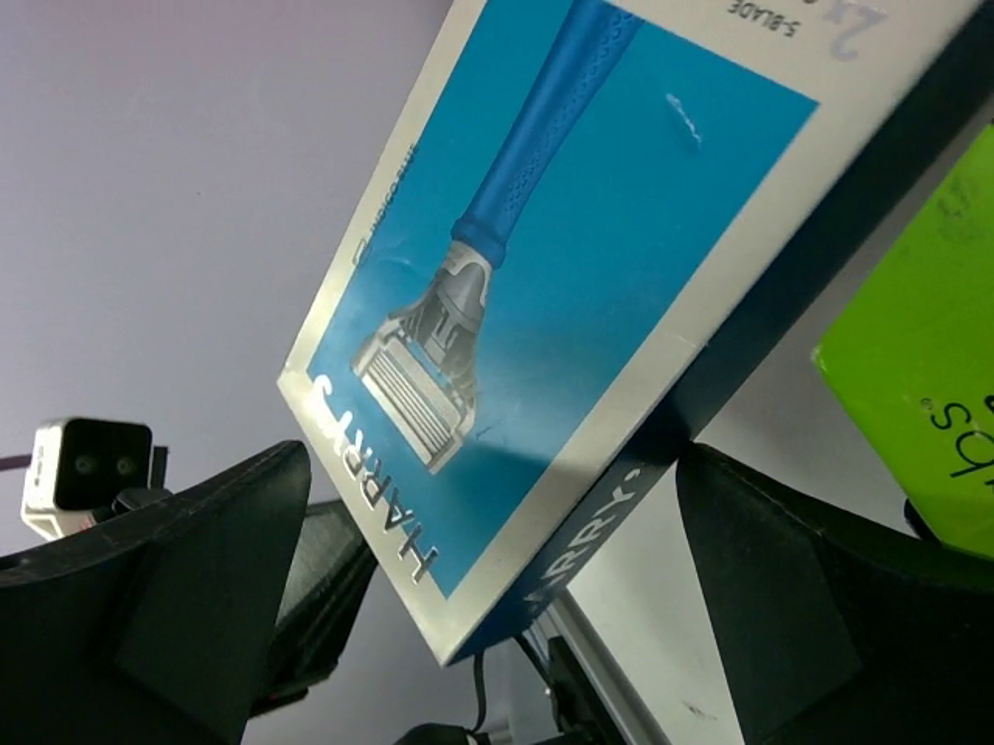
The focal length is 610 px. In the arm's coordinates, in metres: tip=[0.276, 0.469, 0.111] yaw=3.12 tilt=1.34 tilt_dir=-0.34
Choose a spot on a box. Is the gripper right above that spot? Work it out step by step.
Box: at (598, 169)
Where the gripper would land: (481, 447)
Error right in the image ≈ -0.006 m (as if seen from straight overhead; perspective puts the point's pixel right of the landing spot)
Error up in the image ≈ 0.063 m
Image right, in the arm's axes = (cos(yaw), sin(yaw)) = (cos(3.12), sin(3.12)) = (-1.000, 0.022)
Image up, in the arm's axes = (-sin(yaw), cos(yaw)) = (-0.022, -1.000)
Move = error right × image right + error up × image up = -0.006 × (-1.000, 0.022) + 0.063 × (-0.022, -1.000) = (0.005, -0.063) m
New position = tip + move = (0.276, 0.469) + (0.005, -0.063) = (0.281, 0.406) m
Length of the move = √(0.005² + (-0.063)²) = 0.063 m
Lined up (within 0.02 m)? 0.063 ≥ 0.02, so no
